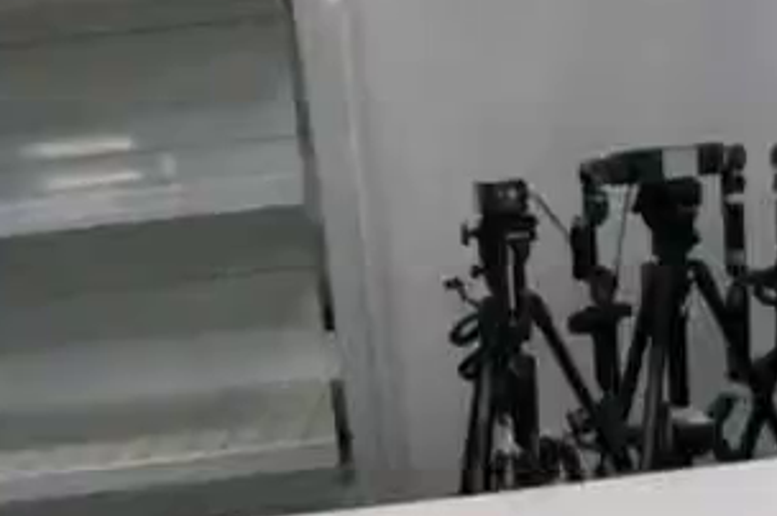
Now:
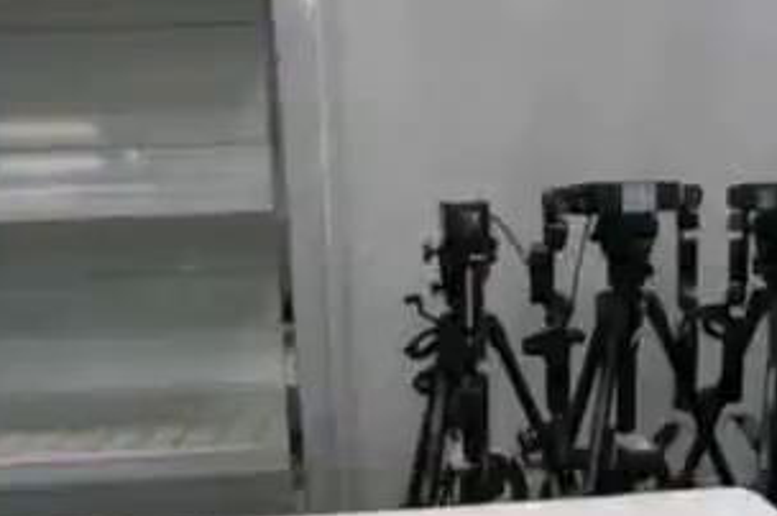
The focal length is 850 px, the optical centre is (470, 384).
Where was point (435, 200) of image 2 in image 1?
[470, 180]
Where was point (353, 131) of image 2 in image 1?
[383, 119]
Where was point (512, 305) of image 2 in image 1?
[555, 283]
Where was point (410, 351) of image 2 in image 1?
[453, 337]
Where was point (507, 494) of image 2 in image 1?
[562, 476]
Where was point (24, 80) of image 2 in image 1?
[53, 92]
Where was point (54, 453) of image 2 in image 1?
[106, 461]
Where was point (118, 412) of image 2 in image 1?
[167, 417]
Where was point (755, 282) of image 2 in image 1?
out of view
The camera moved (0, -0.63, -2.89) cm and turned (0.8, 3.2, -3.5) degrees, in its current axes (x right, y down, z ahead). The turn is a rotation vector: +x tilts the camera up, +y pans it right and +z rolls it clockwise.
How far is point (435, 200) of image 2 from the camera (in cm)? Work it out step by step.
Same point in image 1: (470, 180)
Lens distortion: small
Corrected for the turn = (470, 180) rotated by (-0.8, -3.2, 3.5) degrees = (435, 191)
Disparity in y = 191 - 200 = -9 px, too small to triangulate
Estimated depth ~ 171.7 cm
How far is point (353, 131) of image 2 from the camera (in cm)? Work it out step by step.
Same point in image 1: (383, 119)
Lens distortion: small
Corrected for the turn = (383, 119) rotated by (-0.8, -3.2, 3.5) degrees = (351, 124)
Disparity in y = 124 - 131 = -7 px, too small to triangulate
Estimated depth ~ 167.1 cm
